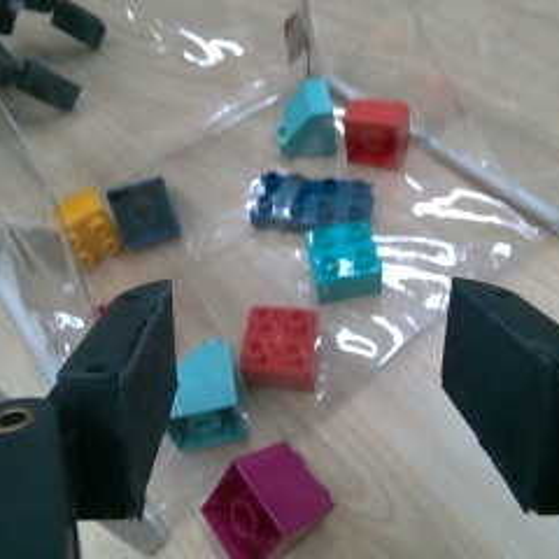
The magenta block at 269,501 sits 17.3 centimetres from the camera.
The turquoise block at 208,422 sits 20.7 centimetres from the camera.
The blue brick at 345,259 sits 23.8 centimetres from the camera.
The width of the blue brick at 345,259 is 2.9 centimetres.
